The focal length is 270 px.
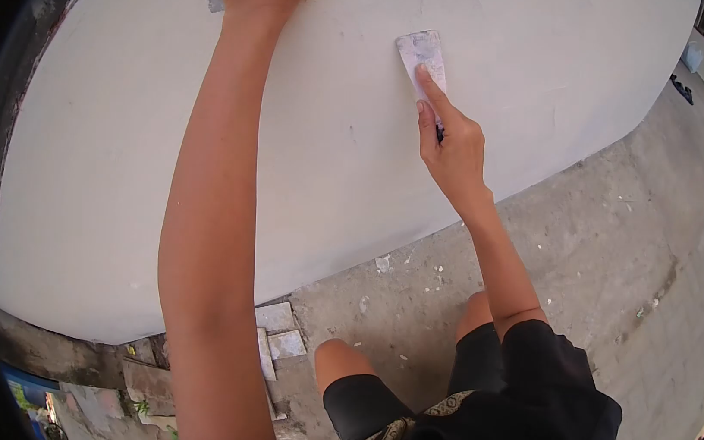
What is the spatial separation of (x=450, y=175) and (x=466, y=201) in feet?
0.119

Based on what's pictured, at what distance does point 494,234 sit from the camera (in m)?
0.284

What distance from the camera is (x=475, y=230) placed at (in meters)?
0.291

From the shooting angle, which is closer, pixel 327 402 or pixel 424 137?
pixel 424 137

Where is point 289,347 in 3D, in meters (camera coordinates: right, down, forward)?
(-0.214, 0.420, 0.792)

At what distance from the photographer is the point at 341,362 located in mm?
588

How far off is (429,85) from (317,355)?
0.646 m

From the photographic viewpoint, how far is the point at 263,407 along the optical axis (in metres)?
0.157

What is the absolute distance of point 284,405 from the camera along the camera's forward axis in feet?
2.456

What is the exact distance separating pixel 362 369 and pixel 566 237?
0.763 m

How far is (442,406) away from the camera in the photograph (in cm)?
26.5

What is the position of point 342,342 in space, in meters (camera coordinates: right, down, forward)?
(-0.030, 0.324, 0.648)

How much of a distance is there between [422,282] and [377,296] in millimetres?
142

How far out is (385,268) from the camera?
0.801 metres

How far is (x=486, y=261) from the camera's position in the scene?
0.298 meters

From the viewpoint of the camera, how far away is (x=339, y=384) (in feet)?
1.756

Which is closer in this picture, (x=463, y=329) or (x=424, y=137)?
(x=424, y=137)

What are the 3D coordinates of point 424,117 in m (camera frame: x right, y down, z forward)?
(0.075, -0.109, 0.259)

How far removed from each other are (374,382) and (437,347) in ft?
0.828

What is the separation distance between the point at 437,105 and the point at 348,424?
0.637 m
